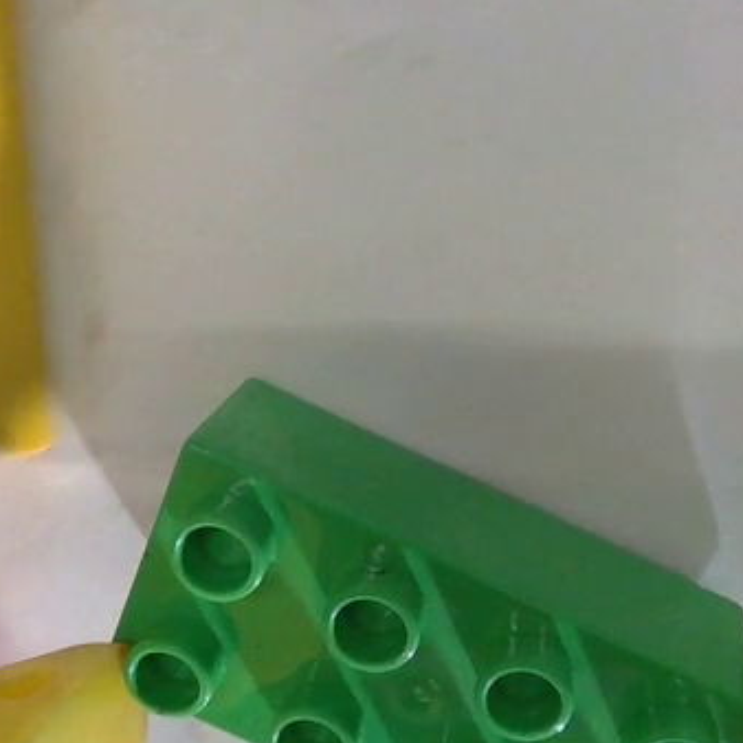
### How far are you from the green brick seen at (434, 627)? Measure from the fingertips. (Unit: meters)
0.012 meters

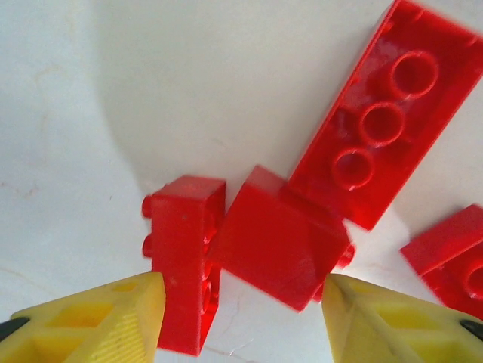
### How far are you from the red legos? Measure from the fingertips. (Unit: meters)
0.019 meters

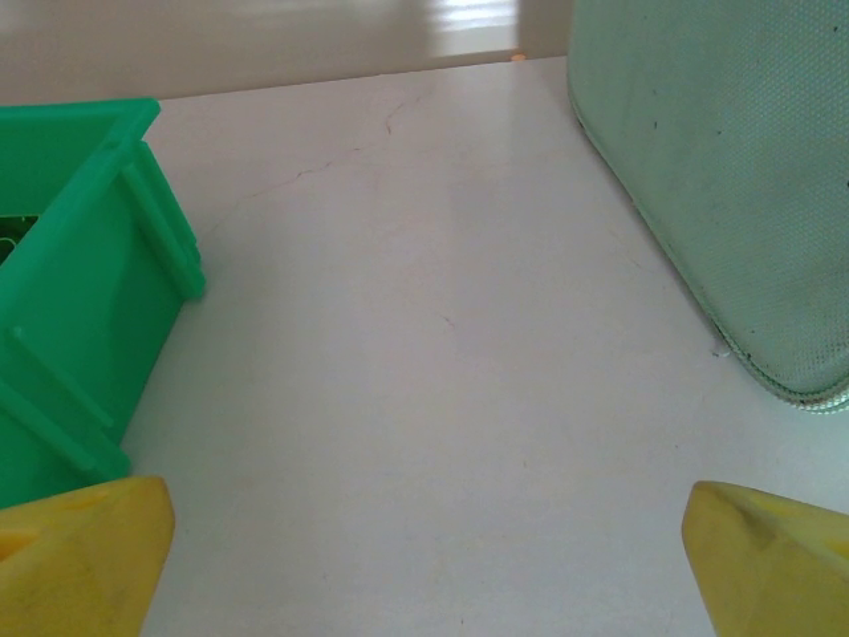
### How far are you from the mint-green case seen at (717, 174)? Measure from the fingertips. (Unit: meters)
0.169 meters

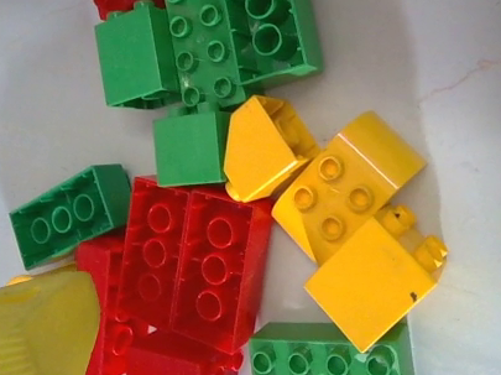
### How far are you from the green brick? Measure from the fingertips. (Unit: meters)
0.109 meters

